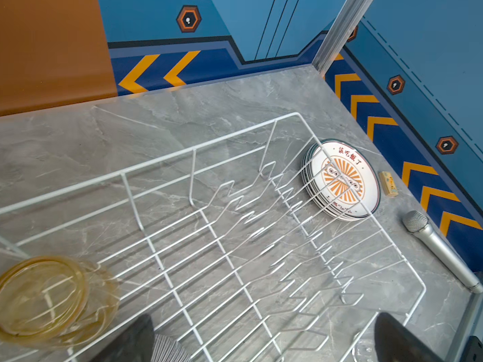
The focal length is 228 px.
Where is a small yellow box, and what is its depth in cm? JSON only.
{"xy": [389, 183], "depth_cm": 57.7}
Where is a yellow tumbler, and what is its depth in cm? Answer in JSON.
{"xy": [40, 300], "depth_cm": 18.3}
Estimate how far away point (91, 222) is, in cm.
31.4
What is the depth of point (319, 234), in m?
0.45
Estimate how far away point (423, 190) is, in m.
0.66
